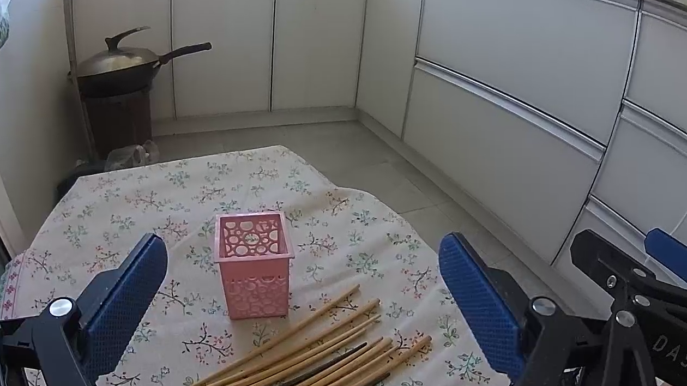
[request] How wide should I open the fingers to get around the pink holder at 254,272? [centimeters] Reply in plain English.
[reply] From the image, the width of the pink holder at 254,272 is estimated at 7.0cm.
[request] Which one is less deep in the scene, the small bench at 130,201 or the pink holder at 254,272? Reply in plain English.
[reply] In the depth comparison of the small bench at 130,201 and the pink holder at 254,272, the closer one is the pink holder.
